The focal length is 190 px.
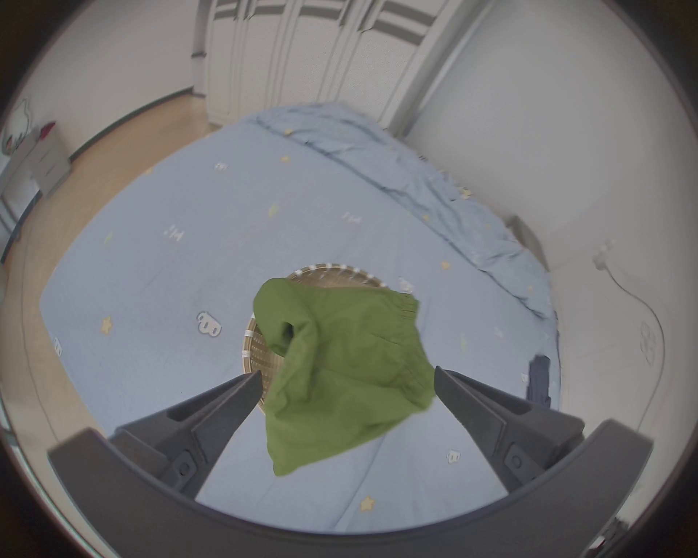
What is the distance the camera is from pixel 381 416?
20.2 centimetres

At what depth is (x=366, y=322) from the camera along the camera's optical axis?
0.890ft

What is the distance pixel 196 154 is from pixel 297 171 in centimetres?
34.2

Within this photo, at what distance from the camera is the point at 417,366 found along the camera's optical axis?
9.99 inches

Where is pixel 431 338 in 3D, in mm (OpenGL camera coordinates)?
(201, -142, -421)

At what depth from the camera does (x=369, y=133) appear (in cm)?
66.0

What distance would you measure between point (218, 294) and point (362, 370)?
282mm

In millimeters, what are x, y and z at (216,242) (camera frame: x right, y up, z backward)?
(-276, 77, -341)

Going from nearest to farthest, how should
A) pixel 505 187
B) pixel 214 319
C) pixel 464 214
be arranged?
pixel 214 319 < pixel 464 214 < pixel 505 187

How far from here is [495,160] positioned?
1.029m

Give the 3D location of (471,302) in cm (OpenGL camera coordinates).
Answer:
(38.9, -7.3, -53.0)

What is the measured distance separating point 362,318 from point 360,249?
22.9 centimetres

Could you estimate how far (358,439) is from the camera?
195mm

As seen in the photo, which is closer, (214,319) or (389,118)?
(214,319)

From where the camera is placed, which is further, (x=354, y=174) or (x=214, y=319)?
(x=354, y=174)

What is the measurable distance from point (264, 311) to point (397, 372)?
204 mm

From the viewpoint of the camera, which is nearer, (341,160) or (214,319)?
(214,319)

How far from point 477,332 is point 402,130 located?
1.497 metres

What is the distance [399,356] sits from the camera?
0.263m

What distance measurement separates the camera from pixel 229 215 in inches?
14.86

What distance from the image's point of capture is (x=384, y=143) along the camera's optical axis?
65.6 centimetres

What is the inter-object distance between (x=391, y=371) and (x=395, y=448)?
20.2cm

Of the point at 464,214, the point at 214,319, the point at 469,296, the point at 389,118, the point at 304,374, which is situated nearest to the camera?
the point at 304,374
